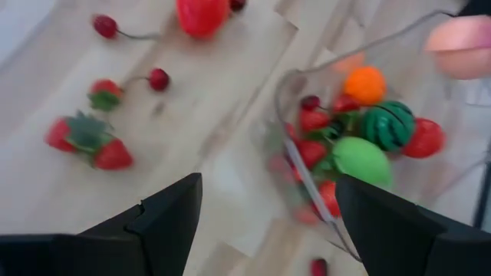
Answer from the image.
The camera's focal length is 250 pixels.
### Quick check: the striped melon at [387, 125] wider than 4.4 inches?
No.

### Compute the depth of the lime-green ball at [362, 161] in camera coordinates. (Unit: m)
Roughly 0.273 meters.

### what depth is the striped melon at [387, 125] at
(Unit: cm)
Roughly 28.0 centimeters.

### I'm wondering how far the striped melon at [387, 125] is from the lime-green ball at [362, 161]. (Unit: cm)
Roughly 5.2 centimeters.

